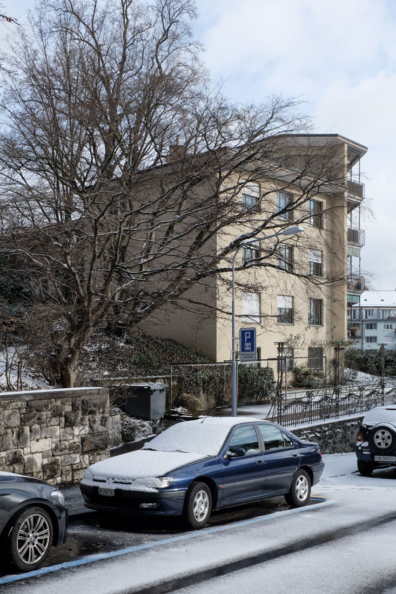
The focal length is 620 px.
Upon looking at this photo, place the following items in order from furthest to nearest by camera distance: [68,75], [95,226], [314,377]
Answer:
1. [314,377]
2. [68,75]
3. [95,226]

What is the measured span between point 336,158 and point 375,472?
49.0ft

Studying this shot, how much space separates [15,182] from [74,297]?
360 cm

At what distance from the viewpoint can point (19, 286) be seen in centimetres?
2800

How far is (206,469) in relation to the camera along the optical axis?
336 inches

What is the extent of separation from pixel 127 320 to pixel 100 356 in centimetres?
267

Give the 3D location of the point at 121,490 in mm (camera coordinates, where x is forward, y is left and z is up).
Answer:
(8133, 1007, -2560)

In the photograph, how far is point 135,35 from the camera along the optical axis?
2288 centimetres

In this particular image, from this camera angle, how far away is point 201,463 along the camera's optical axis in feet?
28.2

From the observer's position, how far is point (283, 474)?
975cm

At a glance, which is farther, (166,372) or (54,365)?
(166,372)

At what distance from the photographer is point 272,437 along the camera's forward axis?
394 inches

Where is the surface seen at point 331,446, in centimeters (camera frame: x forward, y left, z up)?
(1989, -431, -483)

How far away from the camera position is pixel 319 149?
2339 cm

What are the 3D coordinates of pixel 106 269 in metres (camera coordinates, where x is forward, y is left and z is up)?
(18.70, 2.77, 0.85)

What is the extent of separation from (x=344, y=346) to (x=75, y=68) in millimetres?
24253

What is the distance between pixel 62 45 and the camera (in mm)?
20125

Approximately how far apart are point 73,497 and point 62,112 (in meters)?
11.7

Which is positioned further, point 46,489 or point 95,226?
point 95,226

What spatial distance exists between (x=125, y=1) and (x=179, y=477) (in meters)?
20.8

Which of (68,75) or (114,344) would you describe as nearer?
(68,75)

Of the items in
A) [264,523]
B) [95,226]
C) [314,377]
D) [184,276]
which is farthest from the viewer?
[314,377]

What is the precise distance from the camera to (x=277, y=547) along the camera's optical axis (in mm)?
7219
